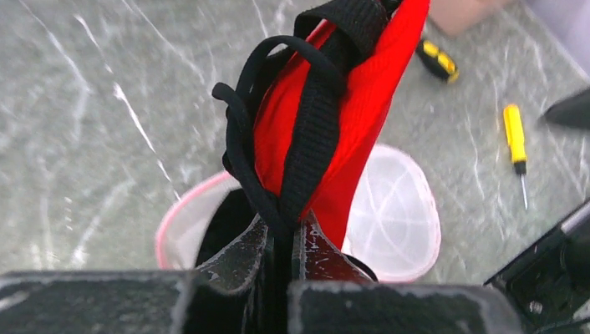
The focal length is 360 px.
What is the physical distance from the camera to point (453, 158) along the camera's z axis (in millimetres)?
465

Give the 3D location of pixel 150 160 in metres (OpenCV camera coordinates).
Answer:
(-0.165, -0.007, 0.417)

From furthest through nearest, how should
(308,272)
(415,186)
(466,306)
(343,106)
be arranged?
1. (415,186)
2. (343,106)
3. (308,272)
4. (466,306)

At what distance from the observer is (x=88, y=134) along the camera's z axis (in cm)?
41.9

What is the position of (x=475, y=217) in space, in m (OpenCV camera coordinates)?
(0.226, 0.063, 0.442)

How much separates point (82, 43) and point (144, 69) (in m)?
0.084

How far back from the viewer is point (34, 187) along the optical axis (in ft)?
1.291

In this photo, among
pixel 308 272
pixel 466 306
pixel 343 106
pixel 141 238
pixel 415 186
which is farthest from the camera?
pixel 415 186

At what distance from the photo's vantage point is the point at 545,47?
1.792ft

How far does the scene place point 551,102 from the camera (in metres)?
0.513

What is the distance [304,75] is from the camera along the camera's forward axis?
128 mm

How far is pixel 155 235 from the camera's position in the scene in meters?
0.391

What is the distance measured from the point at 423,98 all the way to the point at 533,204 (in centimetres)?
19.8

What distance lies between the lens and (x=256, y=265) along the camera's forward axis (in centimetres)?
8.2

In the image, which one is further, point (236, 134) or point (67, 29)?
point (67, 29)

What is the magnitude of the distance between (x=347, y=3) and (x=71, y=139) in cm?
39.9

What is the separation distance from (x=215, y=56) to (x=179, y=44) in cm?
4.9

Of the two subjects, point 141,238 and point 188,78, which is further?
point 188,78

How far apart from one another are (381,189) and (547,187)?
0.241m

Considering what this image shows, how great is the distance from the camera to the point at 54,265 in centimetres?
37.2

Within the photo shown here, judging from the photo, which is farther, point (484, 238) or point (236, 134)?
point (484, 238)

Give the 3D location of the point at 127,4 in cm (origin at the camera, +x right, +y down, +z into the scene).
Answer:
(-22.1, -21.5, 47.9)

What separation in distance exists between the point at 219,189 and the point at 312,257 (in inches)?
9.50
